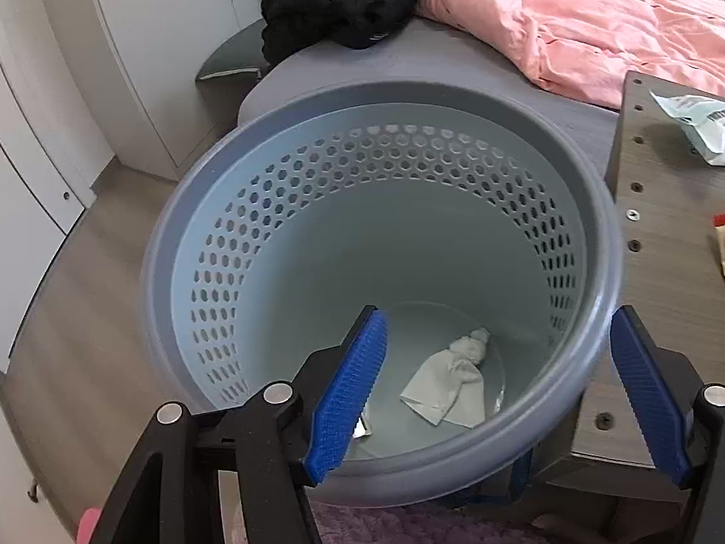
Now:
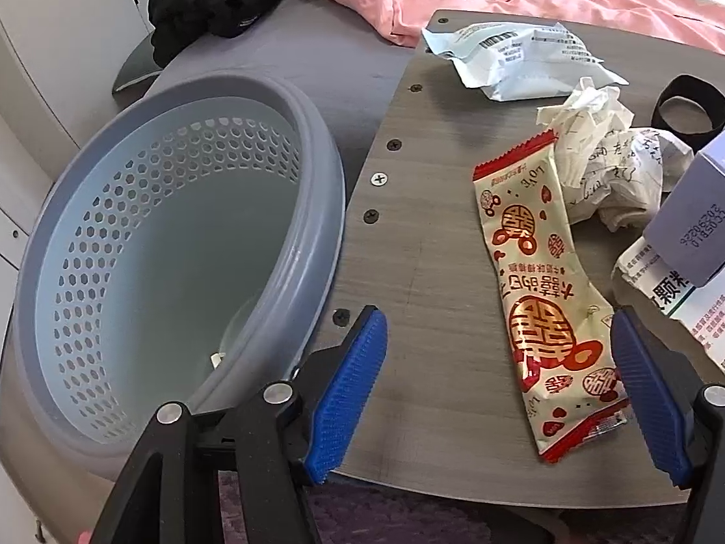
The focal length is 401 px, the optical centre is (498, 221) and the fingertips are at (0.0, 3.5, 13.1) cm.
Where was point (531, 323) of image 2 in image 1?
out of view
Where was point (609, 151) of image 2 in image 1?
out of view
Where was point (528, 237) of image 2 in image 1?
out of view
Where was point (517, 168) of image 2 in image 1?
out of view
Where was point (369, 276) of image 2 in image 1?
[639, 294]
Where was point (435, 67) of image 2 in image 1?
[649, 124]
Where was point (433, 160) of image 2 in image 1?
[670, 205]
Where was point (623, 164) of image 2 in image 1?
out of view
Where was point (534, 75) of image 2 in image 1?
out of view
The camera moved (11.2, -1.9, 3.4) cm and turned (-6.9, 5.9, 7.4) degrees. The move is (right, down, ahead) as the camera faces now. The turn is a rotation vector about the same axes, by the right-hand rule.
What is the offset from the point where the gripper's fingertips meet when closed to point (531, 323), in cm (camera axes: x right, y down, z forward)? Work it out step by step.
Match in image 1: out of view, so can't triangulate
Depth ≈ 14.6 cm
Right of the camera = (x − centre x) × depth ÷ focal length = (531 − 498) × 14.6 ÷ 401 = 1.2 cm
Down from the camera = (y − centre y) × depth ÷ focal length = (323 − 221) × 14.6 ÷ 401 = 3.7 cm
Offset = (right, down, depth) − fingertips = (1.2, 3.7, 14.6) − (0.0, 3.5, 13.1) = (1.2, 0.2, 1.5) cm
Would closing now pinch that exact spot? maybe
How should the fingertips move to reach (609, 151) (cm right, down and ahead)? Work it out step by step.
Match in image 1: out of view, so can't triangulate
Depth ≈ 16.5 cm
Right of the camera ≈ 4.7 cm
Down from the camera ≈ -3.0 cm
Offset = (right, down, depth) − fingertips = (4.7, -3.0, 16.5) − (0.0, 3.5, 13.1) = (4.7, -6.5, 3.4) cm
Would closing now pinch that exact spot? no
